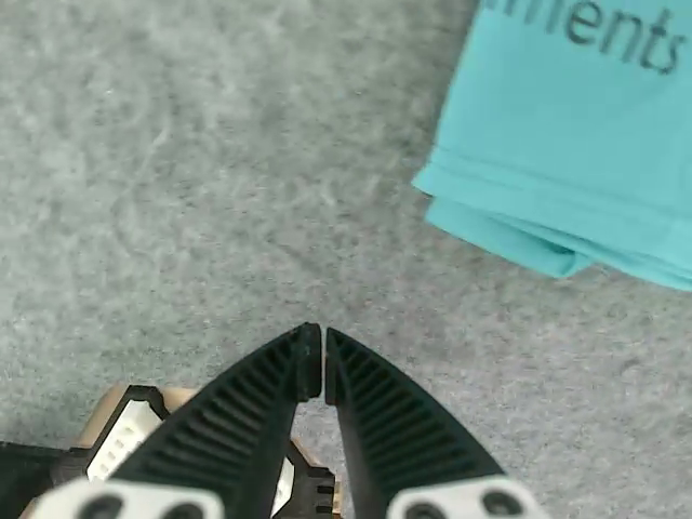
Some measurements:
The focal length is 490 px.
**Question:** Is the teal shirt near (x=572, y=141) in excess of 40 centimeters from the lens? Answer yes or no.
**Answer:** no

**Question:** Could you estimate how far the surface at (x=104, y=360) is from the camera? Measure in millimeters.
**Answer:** About 247 millimeters from the camera.

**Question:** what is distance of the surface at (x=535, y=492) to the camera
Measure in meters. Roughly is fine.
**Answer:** It's roughly 0.28 meters from the lens.

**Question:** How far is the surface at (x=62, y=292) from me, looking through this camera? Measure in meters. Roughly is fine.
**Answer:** The camera is 0.23 meters from the surface at (x=62, y=292).

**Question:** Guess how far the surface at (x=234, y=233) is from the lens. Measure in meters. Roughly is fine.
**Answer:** 0.21 meters from the camera.

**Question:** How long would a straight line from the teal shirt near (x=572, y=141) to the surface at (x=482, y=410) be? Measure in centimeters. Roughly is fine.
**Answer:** Just about 15 centimeters.

